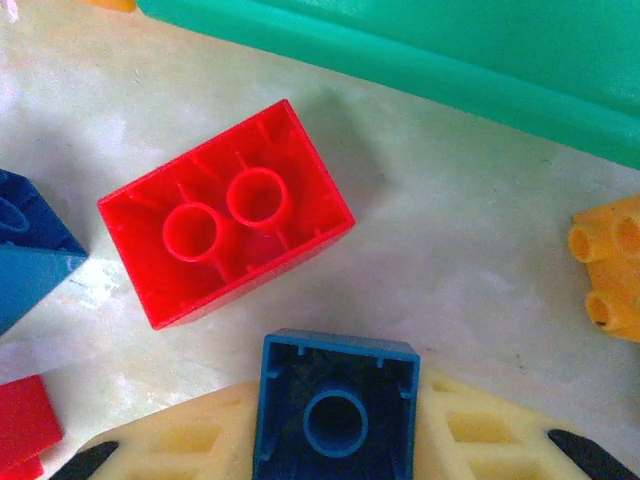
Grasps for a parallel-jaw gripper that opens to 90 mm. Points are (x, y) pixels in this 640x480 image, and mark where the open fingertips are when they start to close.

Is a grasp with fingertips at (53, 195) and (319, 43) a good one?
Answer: No

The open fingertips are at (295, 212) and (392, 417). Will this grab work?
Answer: No

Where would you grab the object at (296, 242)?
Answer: [[198, 134], [292, 321]]

